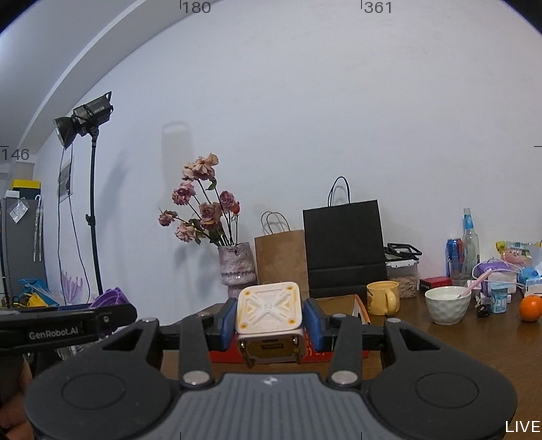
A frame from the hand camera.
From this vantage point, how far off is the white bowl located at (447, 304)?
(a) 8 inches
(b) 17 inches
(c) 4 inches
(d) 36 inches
b
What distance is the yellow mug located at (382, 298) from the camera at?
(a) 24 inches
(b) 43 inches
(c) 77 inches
a
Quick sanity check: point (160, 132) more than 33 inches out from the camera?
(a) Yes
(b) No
a
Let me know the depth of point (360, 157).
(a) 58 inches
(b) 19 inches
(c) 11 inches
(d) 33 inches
d
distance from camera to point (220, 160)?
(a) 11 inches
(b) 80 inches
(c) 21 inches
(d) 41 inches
d
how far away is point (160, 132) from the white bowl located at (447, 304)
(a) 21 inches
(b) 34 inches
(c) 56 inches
c
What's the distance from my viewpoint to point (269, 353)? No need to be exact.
5 inches
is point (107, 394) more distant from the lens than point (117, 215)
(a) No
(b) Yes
a
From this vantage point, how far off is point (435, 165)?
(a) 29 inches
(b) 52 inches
a
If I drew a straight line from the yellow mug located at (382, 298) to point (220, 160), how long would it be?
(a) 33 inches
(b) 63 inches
a
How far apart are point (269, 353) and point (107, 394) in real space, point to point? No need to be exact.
4 inches
